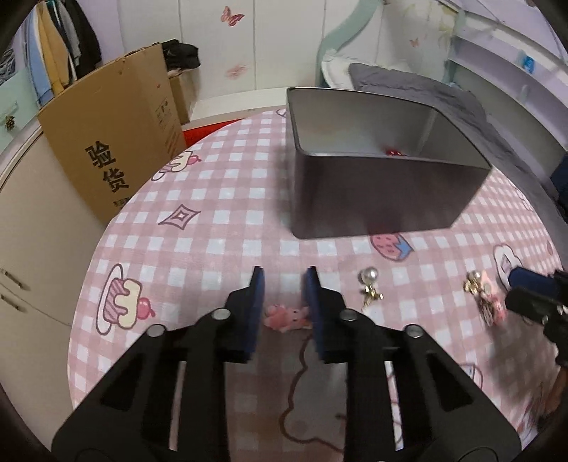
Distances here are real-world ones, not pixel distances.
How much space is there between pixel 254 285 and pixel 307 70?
1.37m

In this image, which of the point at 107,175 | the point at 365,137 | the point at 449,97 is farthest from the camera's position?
the point at 449,97

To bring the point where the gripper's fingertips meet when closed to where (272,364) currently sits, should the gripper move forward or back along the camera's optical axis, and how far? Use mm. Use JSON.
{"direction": "back", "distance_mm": 35}

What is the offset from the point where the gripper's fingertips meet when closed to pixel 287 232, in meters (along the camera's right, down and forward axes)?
(0.002, -0.025, 0.015)

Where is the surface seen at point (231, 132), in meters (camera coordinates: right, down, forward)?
(-0.059, -0.095, 0.225)

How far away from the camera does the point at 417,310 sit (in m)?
0.11

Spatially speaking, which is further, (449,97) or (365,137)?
(449,97)

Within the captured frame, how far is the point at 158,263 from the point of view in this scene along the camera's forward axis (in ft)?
0.42

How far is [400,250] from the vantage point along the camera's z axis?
0.14 meters

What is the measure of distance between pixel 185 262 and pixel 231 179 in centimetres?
8.0

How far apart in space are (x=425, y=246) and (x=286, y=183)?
0.12 m

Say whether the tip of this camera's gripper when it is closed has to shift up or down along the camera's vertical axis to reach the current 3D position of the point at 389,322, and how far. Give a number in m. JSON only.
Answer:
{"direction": "down", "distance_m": 0.025}

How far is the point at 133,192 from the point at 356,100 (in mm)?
801

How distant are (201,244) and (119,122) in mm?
617

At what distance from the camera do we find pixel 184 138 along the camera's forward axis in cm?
88.3

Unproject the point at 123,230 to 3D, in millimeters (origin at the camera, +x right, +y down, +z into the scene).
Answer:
(-132, 10, 144)

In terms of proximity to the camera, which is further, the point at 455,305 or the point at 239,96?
the point at 239,96

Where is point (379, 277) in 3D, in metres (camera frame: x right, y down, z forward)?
(0.059, 0.037, 0.125)

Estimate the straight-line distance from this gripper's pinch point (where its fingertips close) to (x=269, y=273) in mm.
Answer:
10

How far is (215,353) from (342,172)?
9.2 centimetres

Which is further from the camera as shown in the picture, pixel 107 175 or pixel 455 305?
pixel 107 175

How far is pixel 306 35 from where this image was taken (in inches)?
36.11

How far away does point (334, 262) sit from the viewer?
133mm

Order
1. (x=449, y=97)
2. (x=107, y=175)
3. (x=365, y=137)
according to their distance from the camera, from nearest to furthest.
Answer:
(x=365, y=137)
(x=107, y=175)
(x=449, y=97)

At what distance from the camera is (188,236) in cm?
14.3

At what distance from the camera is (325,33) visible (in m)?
0.92

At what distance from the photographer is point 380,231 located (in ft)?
0.47
